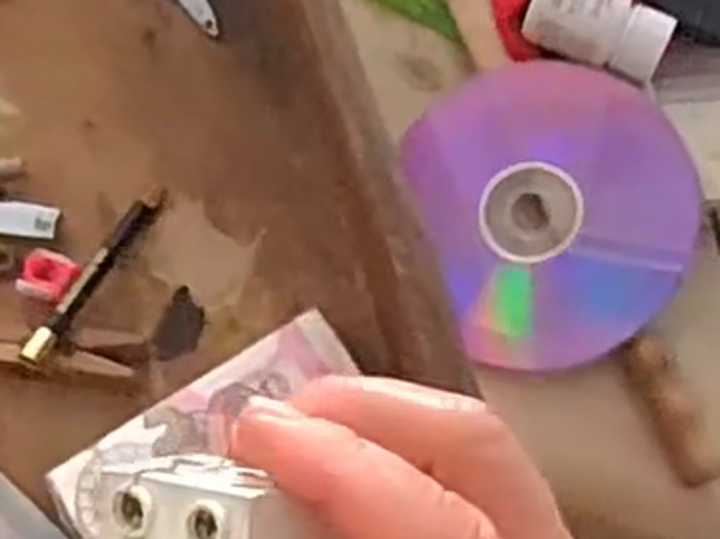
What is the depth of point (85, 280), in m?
0.417
